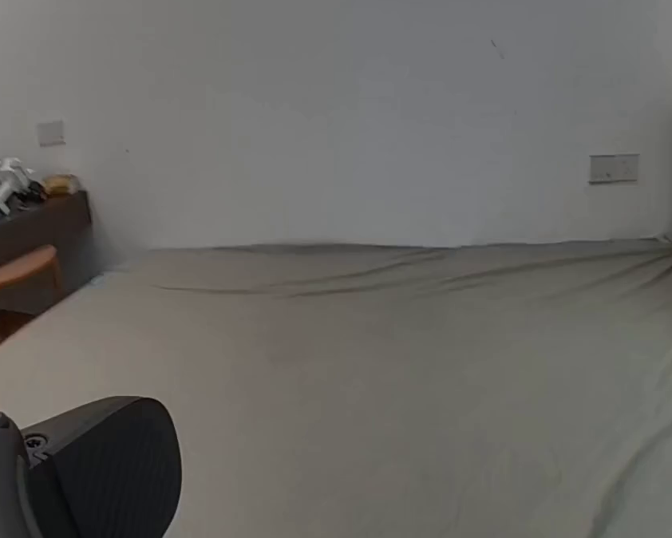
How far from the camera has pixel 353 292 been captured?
1.25m

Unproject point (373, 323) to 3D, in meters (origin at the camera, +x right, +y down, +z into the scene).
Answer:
(0.085, 0.131, 1.077)

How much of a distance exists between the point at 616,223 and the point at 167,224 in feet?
5.38

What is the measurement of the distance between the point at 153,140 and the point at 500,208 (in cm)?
127.0

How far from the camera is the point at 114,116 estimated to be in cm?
158.5

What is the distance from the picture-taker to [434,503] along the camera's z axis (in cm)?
58.4

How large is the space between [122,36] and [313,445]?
1.55m

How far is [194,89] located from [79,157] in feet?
2.12

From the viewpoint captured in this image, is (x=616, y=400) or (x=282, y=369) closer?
(x=616, y=400)

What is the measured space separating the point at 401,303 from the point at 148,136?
1.13 meters

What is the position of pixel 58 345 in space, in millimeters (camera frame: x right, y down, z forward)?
(-741, 225, 1080)

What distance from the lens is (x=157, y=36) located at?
1.43m

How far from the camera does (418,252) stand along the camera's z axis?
145.8 cm

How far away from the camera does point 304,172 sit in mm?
1491

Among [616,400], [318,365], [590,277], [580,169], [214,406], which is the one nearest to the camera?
[616,400]

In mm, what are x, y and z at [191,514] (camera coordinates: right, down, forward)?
(-225, 364, 605)

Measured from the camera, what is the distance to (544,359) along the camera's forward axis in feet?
2.75

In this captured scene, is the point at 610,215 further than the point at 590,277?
Yes

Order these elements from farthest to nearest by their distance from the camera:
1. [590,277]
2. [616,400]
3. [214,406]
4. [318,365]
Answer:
[590,277] > [318,365] > [214,406] > [616,400]

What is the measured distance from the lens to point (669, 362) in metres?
0.72

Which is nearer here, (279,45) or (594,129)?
(594,129)

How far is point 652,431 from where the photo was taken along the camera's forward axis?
589mm

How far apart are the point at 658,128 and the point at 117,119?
77.07 inches
